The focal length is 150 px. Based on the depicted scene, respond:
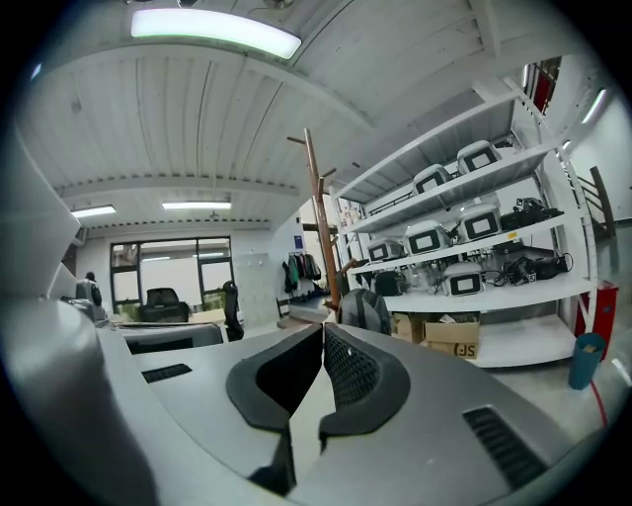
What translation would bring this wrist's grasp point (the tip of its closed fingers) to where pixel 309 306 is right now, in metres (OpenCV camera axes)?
(-0.263, 1.332, 3.540)

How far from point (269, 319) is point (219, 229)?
279.7 cm

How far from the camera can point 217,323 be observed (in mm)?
1295

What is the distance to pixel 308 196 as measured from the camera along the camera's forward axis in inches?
117.58

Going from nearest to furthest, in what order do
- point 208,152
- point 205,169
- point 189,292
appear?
point 208,152 → point 205,169 → point 189,292

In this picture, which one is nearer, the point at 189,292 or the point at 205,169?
the point at 205,169

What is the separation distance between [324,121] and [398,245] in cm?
177.4

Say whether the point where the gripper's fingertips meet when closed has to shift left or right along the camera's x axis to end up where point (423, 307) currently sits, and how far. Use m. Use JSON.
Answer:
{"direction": "right", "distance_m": 0.762}

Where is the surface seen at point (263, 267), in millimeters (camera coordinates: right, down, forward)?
(-1496, 396, 3754)

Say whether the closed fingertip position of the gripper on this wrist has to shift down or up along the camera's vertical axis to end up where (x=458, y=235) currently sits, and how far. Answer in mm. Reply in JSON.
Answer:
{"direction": "up", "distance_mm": 177}

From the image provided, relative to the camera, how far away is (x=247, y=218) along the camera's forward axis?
3960 millimetres

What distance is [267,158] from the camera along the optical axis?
2015 mm

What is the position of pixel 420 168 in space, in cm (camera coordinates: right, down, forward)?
(99.4, -83.4, 120.7)

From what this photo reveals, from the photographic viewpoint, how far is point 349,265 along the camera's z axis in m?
0.447

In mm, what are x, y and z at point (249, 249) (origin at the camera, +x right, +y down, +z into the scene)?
(-2056, -79, 4085)

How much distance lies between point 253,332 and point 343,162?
12.493 feet

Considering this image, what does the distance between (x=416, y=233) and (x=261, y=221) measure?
4255mm

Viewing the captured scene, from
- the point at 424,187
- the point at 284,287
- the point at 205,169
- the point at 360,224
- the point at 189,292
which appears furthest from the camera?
the point at 284,287

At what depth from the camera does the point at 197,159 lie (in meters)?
1.567

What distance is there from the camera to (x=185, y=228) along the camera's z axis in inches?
119.71

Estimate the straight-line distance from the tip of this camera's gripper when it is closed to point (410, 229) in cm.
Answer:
122.6

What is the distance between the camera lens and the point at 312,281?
5.145 metres

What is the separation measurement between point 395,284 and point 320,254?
475.8 cm

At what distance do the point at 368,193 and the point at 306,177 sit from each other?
1.573 meters

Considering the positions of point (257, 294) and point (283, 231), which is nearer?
point (257, 294)

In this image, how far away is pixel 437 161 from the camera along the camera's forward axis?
1.087 metres

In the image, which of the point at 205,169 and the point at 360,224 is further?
the point at 205,169
